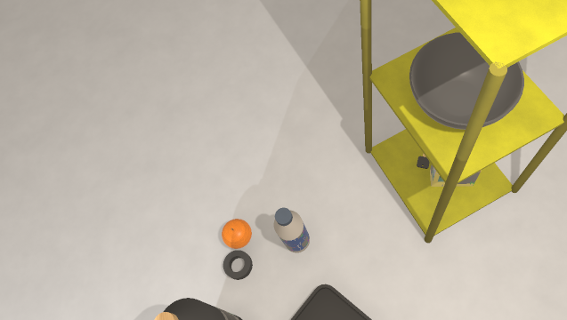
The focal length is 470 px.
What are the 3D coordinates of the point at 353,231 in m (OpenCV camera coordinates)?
(0.147, 0.149, 0.984)

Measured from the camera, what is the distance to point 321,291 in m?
0.945

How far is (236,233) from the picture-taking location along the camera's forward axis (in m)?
0.968

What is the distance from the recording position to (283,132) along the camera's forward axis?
110.7 centimetres

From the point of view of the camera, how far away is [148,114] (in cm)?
119.1

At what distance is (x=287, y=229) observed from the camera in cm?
86.2

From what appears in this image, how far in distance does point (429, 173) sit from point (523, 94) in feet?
1.050

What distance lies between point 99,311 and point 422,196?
70.7cm

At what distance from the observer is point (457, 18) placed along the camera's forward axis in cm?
43.4

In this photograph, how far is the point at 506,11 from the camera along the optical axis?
0.428 m

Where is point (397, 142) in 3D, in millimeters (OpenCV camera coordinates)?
(253, -38, 1039)

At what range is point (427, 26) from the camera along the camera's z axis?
1.159 meters

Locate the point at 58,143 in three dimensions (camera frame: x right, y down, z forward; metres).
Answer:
(-0.548, -0.041, 1.200)

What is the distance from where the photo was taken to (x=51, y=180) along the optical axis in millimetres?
1159
